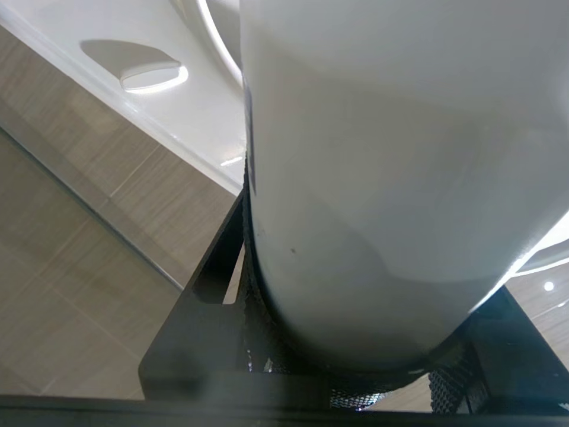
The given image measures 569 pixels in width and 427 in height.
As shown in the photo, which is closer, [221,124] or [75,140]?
[221,124]

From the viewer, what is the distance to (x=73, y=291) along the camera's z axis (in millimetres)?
706

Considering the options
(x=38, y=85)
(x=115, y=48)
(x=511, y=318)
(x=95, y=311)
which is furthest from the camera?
(x=95, y=311)

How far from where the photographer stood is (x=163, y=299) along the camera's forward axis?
2.258ft

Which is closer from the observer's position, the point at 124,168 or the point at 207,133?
the point at 207,133

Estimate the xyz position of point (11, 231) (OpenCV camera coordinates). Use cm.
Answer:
(-45.8, 3.1, 66.4)

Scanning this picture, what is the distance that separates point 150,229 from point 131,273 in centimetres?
8.9

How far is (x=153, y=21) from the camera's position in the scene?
8.81 inches

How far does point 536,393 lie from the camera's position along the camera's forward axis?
0.201 ft

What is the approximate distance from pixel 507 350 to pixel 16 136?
0.710 metres

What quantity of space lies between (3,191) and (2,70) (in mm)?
186

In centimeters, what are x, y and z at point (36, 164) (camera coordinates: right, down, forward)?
(-38.3, -7.6, 60.9)

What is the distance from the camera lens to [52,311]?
2.399 ft

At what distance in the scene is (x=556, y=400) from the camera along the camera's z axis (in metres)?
0.060

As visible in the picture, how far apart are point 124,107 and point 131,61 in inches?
1.18

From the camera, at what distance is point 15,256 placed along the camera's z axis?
0.686 meters

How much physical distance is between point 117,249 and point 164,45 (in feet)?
1.664

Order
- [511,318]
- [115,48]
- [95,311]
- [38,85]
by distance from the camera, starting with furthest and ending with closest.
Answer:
[95,311], [38,85], [115,48], [511,318]

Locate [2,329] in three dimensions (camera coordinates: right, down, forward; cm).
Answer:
(-54.4, 22.4, 76.1)

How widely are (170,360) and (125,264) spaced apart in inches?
26.22

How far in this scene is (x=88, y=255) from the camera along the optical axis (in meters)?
0.672

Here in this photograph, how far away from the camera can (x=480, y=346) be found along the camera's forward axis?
0.068m
